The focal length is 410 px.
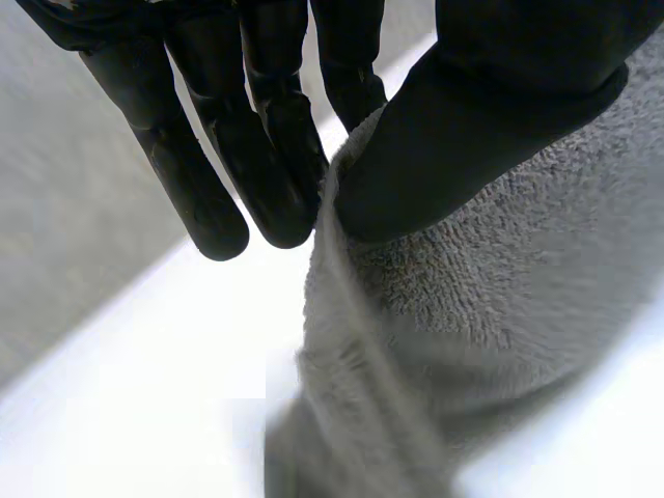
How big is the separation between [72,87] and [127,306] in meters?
0.312

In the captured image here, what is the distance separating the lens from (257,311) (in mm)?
451

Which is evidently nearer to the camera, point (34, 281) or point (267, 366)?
point (267, 366)

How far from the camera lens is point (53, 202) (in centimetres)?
56.1

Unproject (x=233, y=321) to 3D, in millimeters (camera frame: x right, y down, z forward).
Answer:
(-111, 77, 458)

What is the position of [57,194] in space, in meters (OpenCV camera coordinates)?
(-0.383, -0.081, 0.562)

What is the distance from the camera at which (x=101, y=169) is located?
0.587m

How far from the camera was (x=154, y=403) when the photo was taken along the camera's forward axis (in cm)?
41.7

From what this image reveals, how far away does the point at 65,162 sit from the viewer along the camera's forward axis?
0.559 m

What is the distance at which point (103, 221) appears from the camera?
0.604m

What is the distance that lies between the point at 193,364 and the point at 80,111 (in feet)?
1.283

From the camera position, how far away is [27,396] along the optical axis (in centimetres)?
54.3

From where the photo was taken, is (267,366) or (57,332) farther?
(57,332)

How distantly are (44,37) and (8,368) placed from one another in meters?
0.452

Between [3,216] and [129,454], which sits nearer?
[129,454]

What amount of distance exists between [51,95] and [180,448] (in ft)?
1.575

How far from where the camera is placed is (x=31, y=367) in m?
0.588

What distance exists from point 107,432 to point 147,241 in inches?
12.46

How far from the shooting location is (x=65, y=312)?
1.971 ft

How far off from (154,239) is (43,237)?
0.485 feet

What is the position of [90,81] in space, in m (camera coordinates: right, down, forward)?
(-0.333, -0.235, 0.554)
